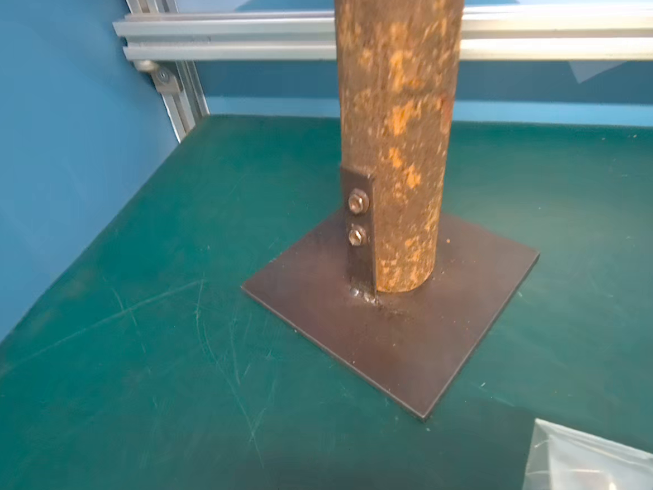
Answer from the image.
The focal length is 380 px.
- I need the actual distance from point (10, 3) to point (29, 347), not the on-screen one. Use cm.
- It comes to 23.6 cm.
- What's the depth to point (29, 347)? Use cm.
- Its depth is about 23.3 cm.
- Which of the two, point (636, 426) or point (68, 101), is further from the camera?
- Point (68, 101) is the farther one.
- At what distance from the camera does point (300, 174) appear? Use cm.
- Approximately 32.6 cm.
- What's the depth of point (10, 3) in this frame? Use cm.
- I'd estimate 30.6 cm.
